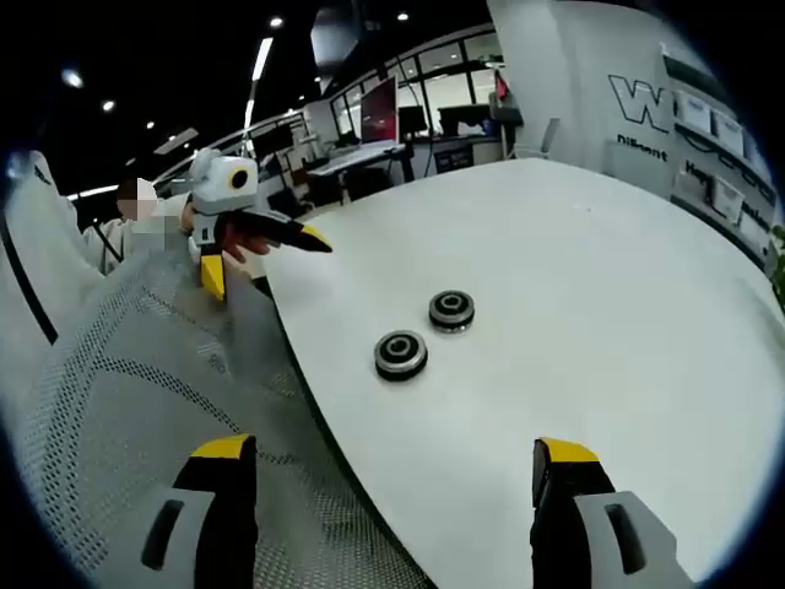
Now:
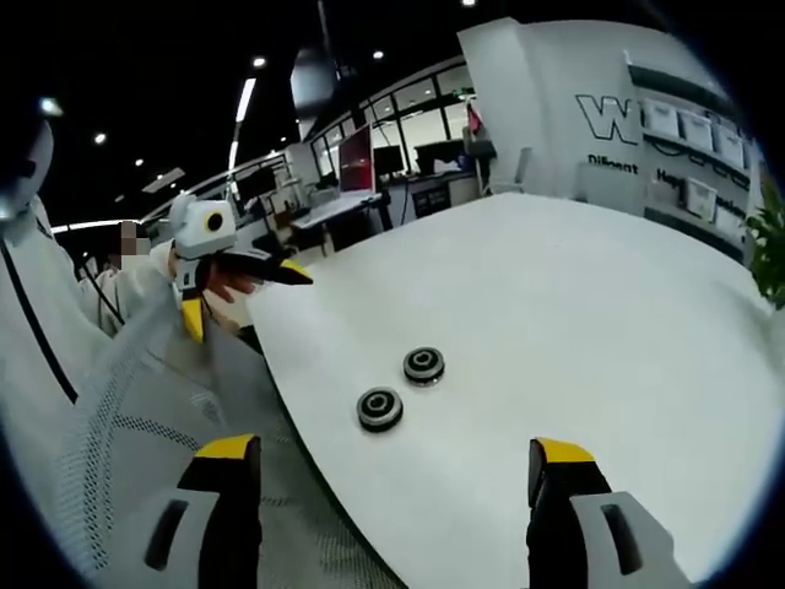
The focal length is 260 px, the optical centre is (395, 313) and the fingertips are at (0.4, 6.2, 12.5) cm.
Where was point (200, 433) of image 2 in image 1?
[203, 384]
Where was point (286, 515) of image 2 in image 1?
[286, 476]
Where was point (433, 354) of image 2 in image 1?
[463, 298]
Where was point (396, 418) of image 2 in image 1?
[419, 366]
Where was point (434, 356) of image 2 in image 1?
[464, 300]
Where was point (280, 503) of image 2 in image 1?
[280, 461]
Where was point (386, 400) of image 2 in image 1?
[409, 344]
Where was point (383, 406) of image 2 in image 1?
[405, 351]
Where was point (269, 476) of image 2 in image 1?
[269, 430]
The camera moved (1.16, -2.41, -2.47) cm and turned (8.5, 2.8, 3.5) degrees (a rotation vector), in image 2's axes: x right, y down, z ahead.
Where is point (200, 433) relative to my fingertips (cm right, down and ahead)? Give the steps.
In image 1: (203, 384)
Lens distortion: too large to triangulate
Depth: about 15.9 cm
Right of the camera: about -16.8 cm
Down from the camera: about 10.4 cm
Offset = (right, down, depth) - fingertips = (-16.8, 10.4, 15.9) - (0.4, 6.2, 12.5) = (-17.2, 4.2, 3.4) cm
Between the fingers? no
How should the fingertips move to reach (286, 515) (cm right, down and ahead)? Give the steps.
In image 1: (286, 476)
Lens distortion: too large to triangulate
Depth: about 14.5 cm
Right of the camera: about -8.6 cm
Down from the camera: about 16.0 cm
Offset = (right, down, depth) - fingertips = (-8.6, 16.0, 14.5) - (0.4, 6.2, 12.5) = (-9.0, 9.8, 2.0) cm
Between the fingers? no
